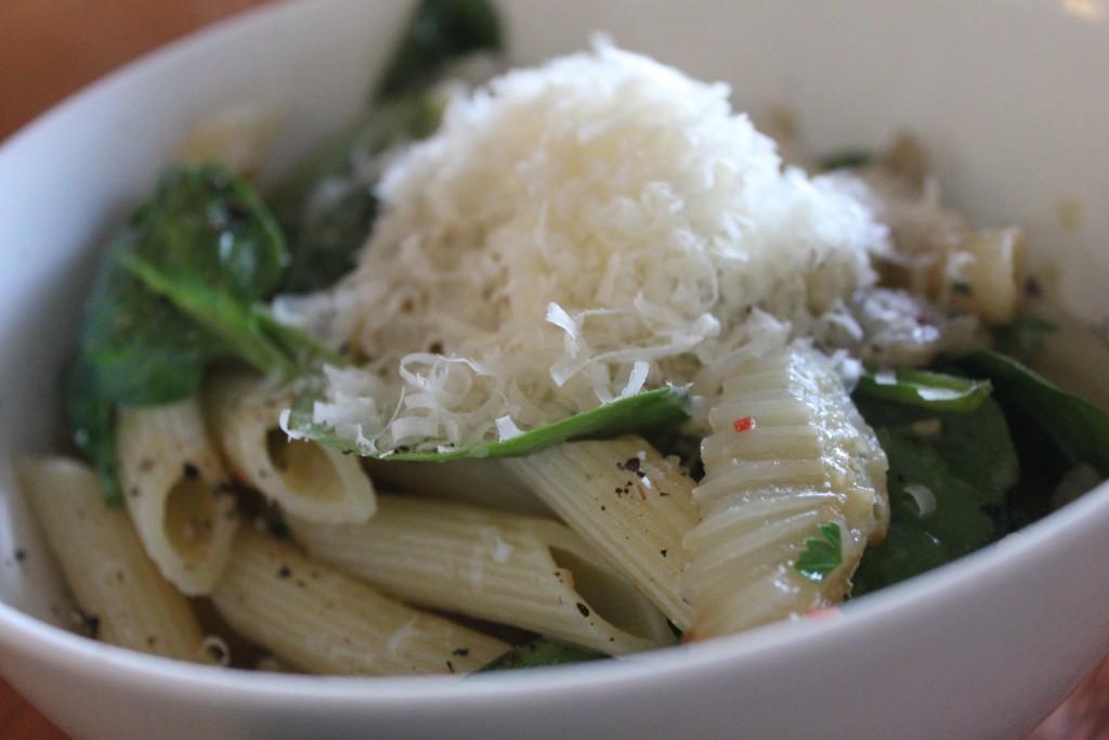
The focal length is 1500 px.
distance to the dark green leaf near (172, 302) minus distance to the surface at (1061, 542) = 72 mm
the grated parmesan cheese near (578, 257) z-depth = 176 mm
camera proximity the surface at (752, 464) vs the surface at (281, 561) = The surface at (752, 464)
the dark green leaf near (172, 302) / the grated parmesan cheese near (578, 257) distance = 61 mm
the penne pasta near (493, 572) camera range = 165 mm
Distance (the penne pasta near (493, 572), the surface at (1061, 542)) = 62 mm
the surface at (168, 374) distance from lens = 195 mm
